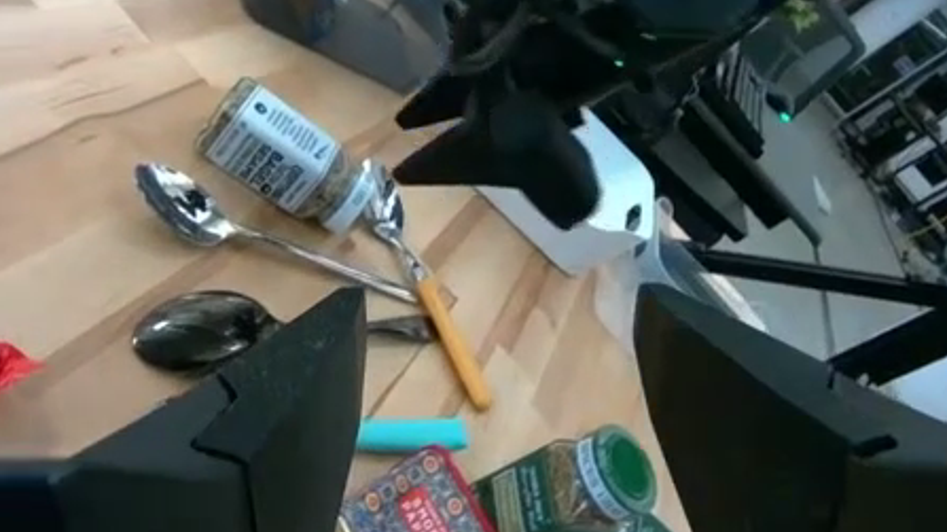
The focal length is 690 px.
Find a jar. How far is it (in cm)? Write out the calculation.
Location: (263, 143)
Edge pixels: (216, 108), (359, 214)
Span in pixels = √((359 − 216)² + (214 − 108)²) = 178 px
True span ≈ 10.9 cm
Depth = focal length × true span ÷ span in pixels = 690 × 10.9 ÷ 178 = 42.3 cm
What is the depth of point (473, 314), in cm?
50.6
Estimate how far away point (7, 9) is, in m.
0.387
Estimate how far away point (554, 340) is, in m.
0.557
